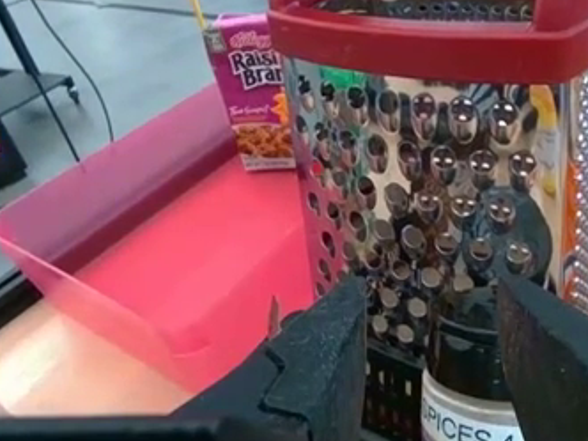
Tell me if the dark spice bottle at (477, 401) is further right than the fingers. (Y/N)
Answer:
Y
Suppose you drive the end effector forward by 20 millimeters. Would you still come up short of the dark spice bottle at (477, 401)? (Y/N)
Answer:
Y
